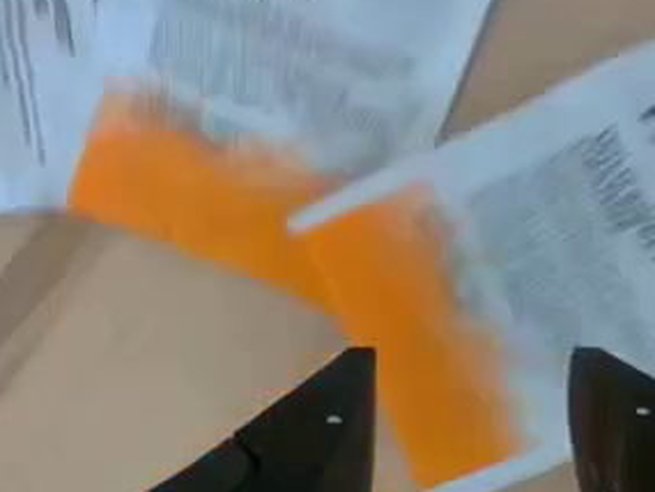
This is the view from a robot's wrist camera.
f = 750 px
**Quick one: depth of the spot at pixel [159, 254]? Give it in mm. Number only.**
150

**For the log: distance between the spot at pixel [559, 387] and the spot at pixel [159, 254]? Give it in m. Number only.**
0.081

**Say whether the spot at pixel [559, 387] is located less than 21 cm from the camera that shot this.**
yes

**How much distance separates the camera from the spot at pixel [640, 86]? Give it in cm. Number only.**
13.0

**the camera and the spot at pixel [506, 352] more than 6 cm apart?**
yes

